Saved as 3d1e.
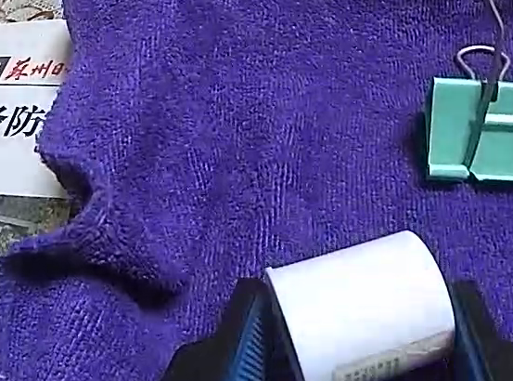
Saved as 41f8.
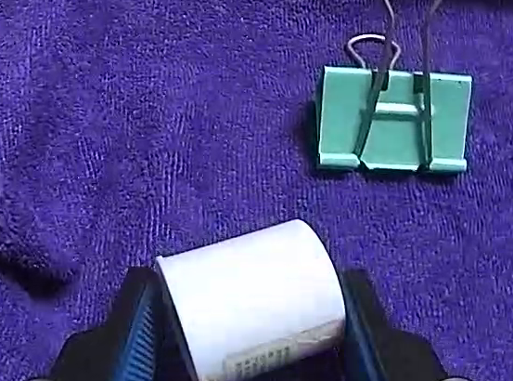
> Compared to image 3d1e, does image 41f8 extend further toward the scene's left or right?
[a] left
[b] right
b
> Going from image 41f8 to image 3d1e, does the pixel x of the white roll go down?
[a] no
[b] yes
a
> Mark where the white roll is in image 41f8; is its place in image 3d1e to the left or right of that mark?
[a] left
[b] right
b
